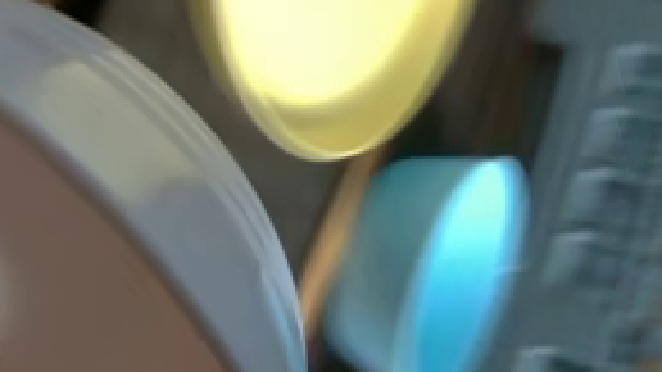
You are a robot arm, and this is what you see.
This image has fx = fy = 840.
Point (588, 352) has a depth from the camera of 48.5 centimeters.
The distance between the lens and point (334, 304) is 36.7 centimeters.
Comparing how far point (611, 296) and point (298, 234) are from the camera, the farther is point (611, 296).
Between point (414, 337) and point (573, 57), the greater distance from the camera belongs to point (573, 57).
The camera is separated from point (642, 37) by 50.4 centimeters.
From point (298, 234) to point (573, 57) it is 26.0 centimeters.
